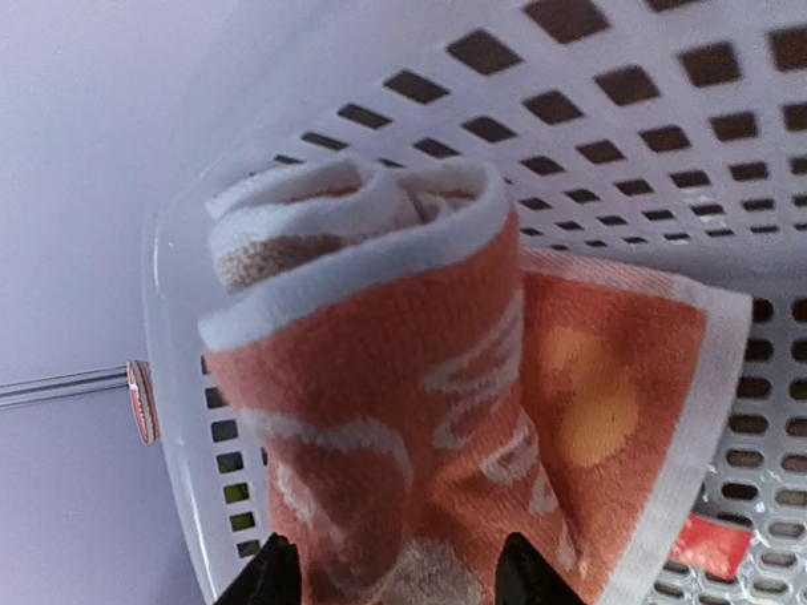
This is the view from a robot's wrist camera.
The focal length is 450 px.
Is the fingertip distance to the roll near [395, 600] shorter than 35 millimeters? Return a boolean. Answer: true
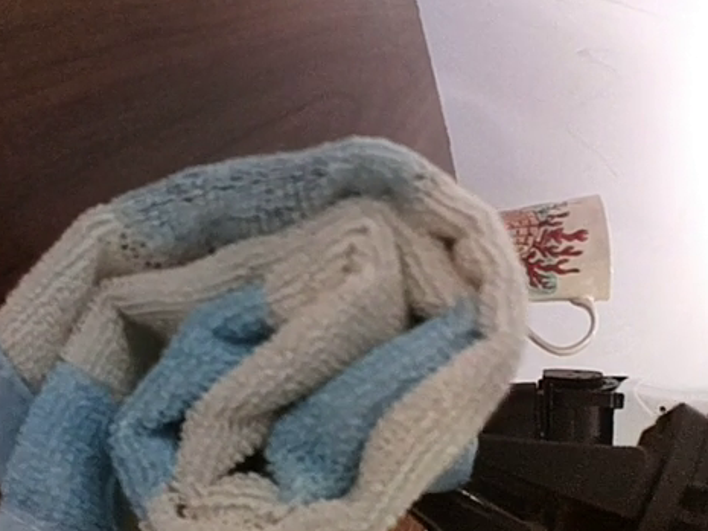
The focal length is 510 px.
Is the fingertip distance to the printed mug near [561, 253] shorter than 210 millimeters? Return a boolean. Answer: false
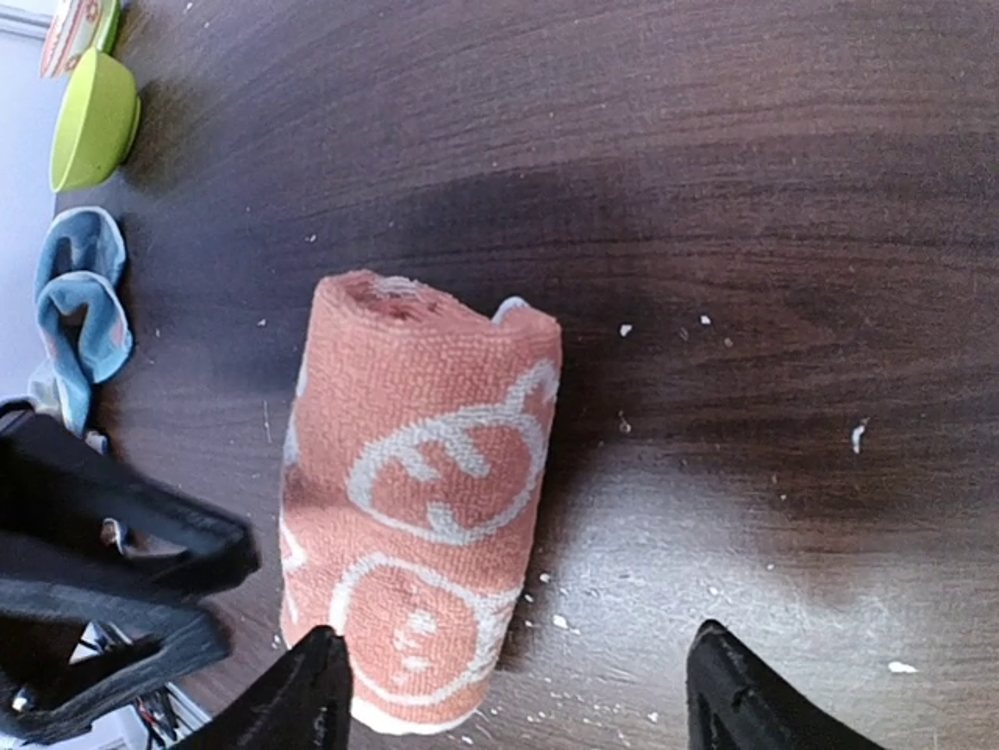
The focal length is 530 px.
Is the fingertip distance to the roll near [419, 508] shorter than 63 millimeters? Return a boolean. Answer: true
